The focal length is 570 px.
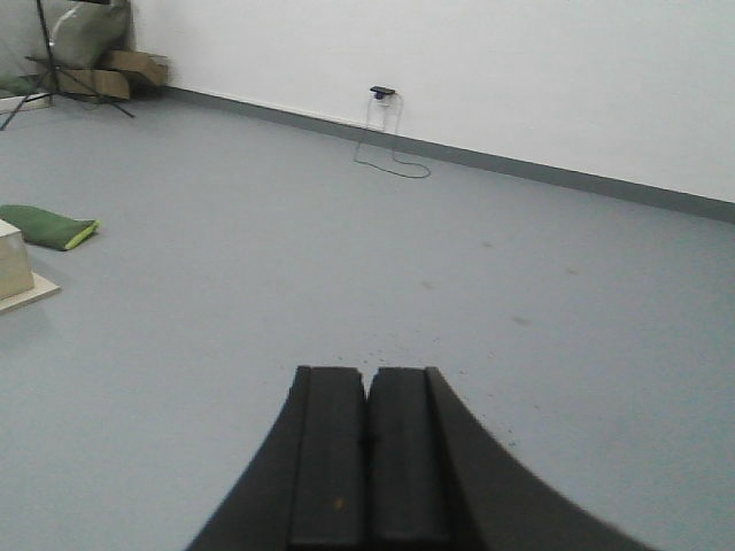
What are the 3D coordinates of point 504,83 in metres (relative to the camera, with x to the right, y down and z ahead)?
(0.743, -0.931, 3.040)

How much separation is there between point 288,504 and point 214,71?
445.2 centimetres

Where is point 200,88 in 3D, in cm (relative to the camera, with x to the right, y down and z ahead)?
(-124.5, -127.7, 432.0)

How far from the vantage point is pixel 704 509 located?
122.8 cm

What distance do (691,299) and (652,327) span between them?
0.970 feet

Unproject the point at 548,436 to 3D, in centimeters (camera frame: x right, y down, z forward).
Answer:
(45.0, 44.2, 140.5)

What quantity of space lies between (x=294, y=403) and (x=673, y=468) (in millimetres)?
1470

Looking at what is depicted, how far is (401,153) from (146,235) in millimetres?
1714

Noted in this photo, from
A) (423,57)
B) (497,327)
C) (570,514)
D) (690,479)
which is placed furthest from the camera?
(423,57)

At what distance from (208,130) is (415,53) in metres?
1.457

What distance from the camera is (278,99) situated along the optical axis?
3941 millimetres

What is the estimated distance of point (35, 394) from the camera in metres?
1.453

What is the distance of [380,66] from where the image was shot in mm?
3413

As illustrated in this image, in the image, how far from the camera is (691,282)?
2.137m

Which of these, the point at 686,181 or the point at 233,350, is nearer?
the point at 233,350

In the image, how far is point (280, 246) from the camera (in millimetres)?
2289

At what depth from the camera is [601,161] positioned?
290.8 cm

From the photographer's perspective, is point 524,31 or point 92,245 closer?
point 92,245

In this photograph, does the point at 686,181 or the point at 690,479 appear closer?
the point at 690,479

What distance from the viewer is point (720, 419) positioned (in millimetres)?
1482

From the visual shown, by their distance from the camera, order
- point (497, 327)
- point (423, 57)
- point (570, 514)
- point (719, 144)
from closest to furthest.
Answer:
point (570, 514) → point (497, 327) → point (719, 144) → point (423, 57)

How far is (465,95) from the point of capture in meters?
3.187

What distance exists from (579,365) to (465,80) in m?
1.975
